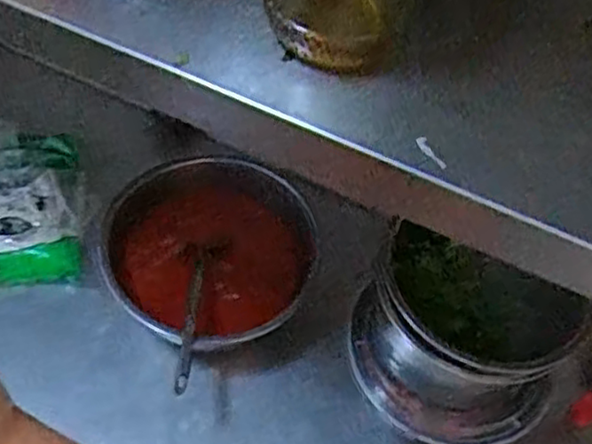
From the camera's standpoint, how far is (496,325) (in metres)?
0.55

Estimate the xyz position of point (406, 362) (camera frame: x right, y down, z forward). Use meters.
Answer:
(0.088, 0.113, 0.564)

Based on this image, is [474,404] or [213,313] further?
[213,313]

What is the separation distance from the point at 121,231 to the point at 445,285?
312 mm

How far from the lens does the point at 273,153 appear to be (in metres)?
0.84

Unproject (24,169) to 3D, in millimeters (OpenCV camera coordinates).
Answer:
(-277, -54, 707)

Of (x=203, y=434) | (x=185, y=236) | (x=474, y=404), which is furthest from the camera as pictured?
(x=185, y=236)

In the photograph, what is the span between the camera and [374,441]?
61.8cm

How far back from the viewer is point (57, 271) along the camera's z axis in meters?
0.68

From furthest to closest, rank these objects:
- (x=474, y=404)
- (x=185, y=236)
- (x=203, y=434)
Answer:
(x=185, y=236) > (x=203, y=434) > (x=474, y=404)

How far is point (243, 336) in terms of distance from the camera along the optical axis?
0.59m

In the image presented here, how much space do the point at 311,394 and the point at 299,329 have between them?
60 millimetres

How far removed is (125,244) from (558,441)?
0.43 meters

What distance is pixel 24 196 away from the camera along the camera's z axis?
2.283 feet

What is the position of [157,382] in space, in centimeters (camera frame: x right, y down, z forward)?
(-12.5, 14.5, 63.1)

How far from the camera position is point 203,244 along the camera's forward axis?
2.226 ft

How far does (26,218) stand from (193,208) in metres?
0.17

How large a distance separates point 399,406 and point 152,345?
0.23 metres

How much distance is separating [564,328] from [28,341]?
464 millimetres

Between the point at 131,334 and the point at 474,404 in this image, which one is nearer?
the point at 474,404

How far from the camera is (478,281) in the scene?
0.55 m

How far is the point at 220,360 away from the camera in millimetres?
643

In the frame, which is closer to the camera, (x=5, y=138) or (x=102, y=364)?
(x=102, y=364)
